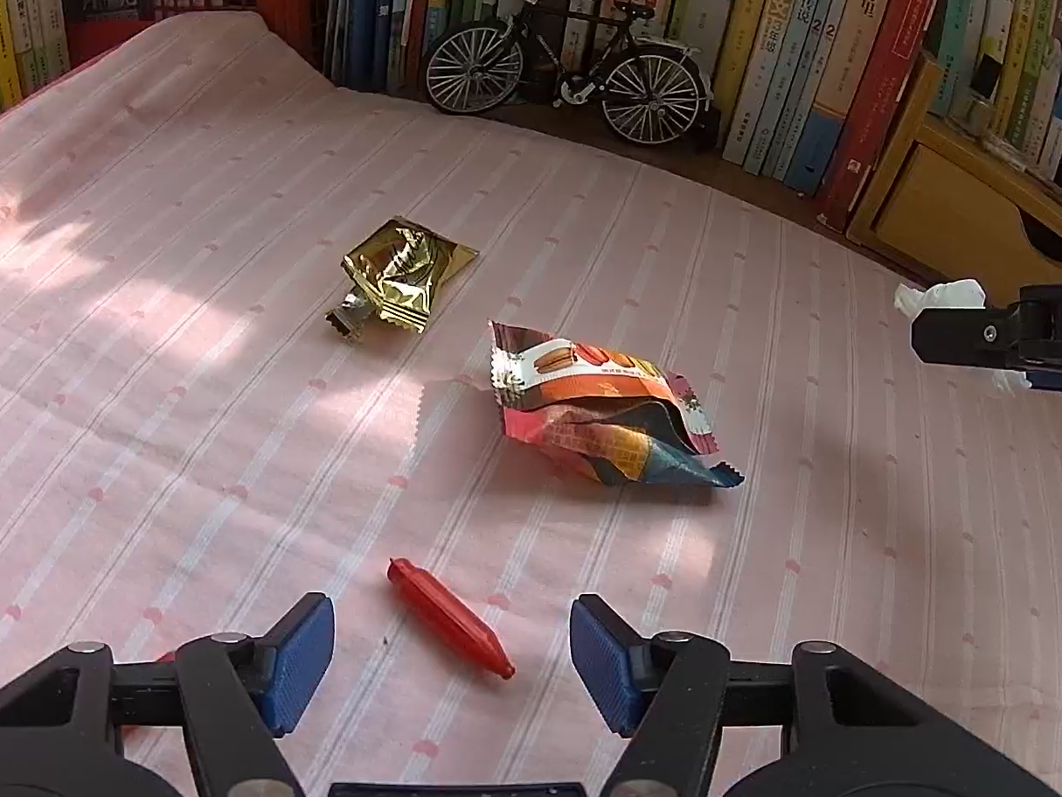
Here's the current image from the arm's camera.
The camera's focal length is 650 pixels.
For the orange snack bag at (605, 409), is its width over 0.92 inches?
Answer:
yes
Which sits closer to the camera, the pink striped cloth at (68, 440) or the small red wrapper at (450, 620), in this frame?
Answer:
small red wrapper
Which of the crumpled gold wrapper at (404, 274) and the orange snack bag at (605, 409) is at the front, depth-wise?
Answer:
orange snack bag
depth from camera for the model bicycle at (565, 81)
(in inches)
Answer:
14.0
